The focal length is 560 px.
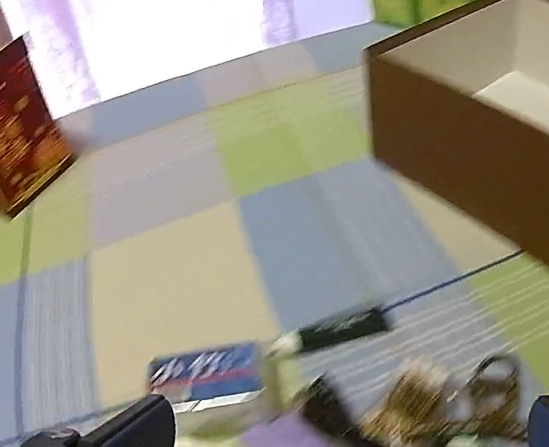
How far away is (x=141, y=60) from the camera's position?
5.116 ft

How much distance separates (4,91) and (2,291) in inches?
7.57

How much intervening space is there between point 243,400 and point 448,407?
128mm

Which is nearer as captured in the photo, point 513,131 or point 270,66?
point 513,131

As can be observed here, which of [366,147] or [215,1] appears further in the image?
[215,1]

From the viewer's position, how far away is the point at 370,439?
0.308 m

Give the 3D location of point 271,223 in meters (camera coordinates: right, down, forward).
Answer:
(-0.002, 0.000, 0.496)

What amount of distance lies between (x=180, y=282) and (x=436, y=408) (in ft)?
0.776

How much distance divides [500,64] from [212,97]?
0.343m

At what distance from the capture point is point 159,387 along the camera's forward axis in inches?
14.04

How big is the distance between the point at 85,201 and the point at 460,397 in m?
0.416

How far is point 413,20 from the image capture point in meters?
0.720

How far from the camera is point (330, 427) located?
322 mm

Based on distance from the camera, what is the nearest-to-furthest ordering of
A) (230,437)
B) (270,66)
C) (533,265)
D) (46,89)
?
(230,437), (533,265), (270,66), (46,89)

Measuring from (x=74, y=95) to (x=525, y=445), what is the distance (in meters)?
1.515

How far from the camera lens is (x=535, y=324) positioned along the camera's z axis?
1.225 ft

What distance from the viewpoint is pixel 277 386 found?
0.375 m

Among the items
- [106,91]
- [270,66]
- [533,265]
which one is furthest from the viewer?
[106,91]

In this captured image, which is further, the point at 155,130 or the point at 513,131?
the point at 155,130

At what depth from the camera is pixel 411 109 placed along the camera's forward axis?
449 mm

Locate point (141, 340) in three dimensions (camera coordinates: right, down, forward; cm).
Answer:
(-10.5, 8.9, 42.6)

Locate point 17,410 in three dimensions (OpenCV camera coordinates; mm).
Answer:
(-207, 141, 395)

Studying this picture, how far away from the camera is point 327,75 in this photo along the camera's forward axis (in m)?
0.669
